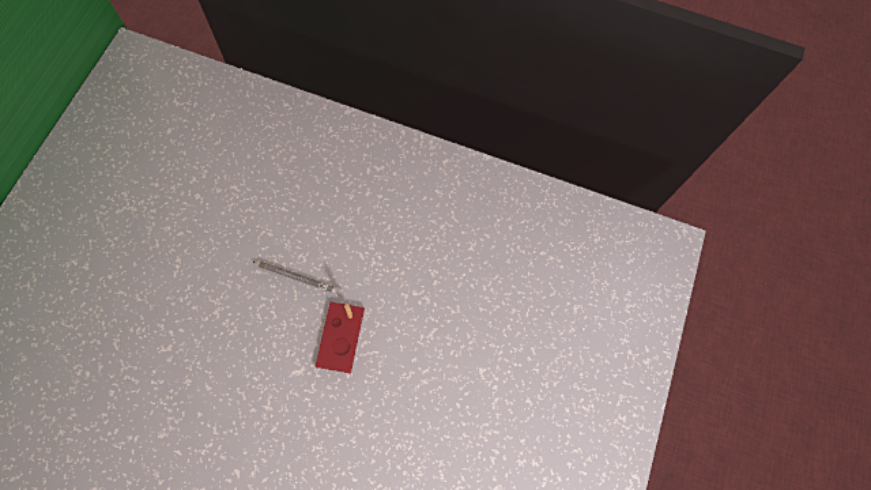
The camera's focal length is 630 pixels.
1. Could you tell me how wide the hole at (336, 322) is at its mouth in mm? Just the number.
13
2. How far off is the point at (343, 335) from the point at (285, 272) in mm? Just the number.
117
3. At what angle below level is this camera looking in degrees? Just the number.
70
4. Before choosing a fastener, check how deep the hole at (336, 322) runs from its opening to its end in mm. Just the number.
5
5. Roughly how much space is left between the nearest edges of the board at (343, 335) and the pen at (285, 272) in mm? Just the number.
12
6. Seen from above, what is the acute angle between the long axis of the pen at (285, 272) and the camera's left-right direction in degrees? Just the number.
19
